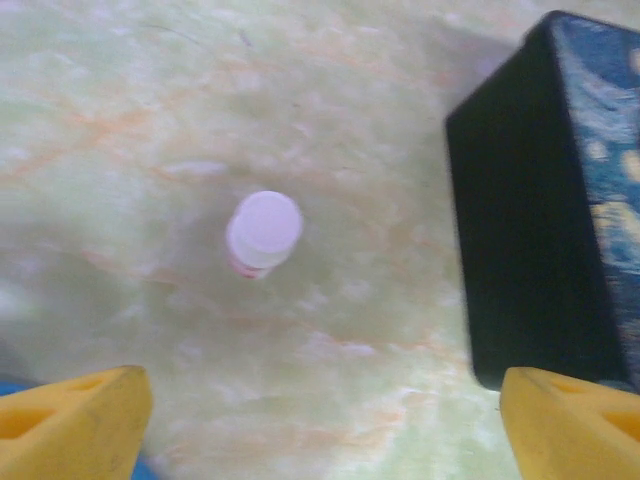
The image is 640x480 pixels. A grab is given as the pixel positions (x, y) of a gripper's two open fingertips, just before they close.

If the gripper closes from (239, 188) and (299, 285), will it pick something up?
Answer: Yes

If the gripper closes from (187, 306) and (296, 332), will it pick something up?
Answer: No

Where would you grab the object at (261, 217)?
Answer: [[209, 216], [303, 268]]

